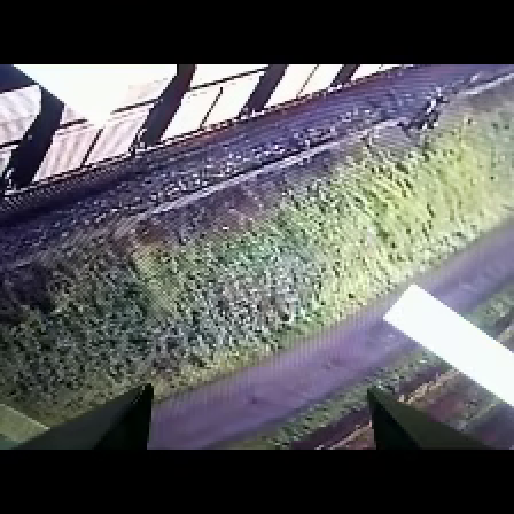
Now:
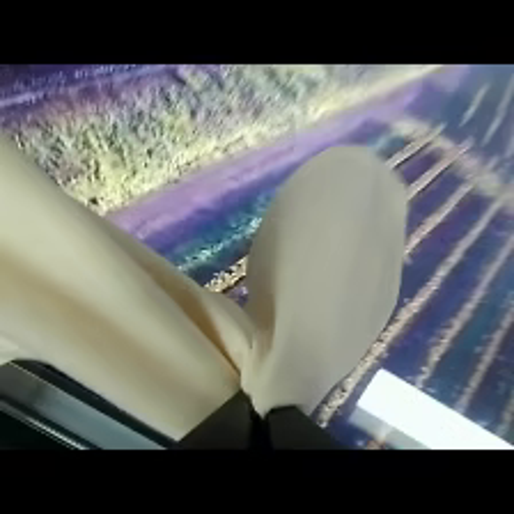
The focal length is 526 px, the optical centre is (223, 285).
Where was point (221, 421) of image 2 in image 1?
on the gripper
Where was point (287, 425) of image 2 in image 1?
on the gripper
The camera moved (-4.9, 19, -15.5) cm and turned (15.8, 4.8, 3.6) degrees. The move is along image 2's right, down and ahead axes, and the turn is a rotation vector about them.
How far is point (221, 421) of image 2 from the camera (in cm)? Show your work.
Match in image 1: it moves with the camera, so can't triangulate
Depth ≈ 16.0 cm
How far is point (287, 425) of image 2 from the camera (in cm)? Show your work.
Match in image 1: it moves with the camera, so can't triangulate
Depth ≈ 15.9 cm
